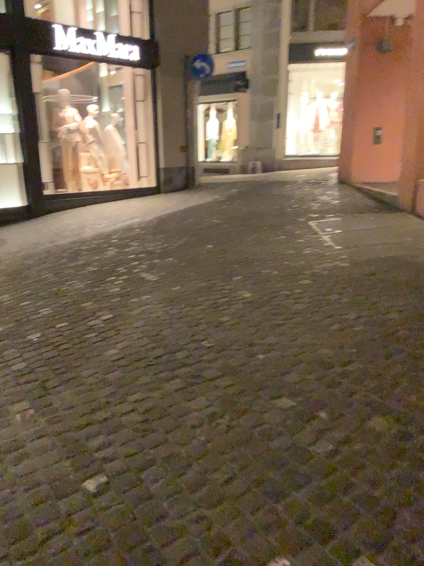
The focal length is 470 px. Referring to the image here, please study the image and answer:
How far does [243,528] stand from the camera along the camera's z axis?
1580 mm

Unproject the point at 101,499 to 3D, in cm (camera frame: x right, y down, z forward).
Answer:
(-41, 84, 177)

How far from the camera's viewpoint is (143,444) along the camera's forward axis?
206cm

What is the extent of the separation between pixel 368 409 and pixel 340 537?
2.42ft

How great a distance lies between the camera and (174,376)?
261 centimetres

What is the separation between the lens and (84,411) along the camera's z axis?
2352mm

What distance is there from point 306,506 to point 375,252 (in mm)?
3331

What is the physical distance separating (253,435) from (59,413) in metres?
1.00

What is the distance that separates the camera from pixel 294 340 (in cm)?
288

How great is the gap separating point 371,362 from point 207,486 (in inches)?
47.4

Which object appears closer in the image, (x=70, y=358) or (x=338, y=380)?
(x=338, y=380)

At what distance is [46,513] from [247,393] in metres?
1.06

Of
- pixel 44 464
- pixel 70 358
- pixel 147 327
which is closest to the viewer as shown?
pixel 44 464

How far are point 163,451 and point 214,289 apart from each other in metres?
2.04

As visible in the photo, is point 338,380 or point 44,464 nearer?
point 44,464

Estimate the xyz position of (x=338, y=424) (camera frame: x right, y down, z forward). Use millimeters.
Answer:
(556, 648, 2051)

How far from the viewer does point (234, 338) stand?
118 inches

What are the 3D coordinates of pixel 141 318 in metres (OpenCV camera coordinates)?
(-0.52, 0.31, 3.47)

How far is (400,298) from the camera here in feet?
11.1

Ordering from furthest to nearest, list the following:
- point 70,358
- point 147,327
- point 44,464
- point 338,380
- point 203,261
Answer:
point 203,261
point 147,327
point 70,358
point 338,380
point 44,464

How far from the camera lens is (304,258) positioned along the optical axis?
14.8ft

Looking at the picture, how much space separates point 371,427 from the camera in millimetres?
2014
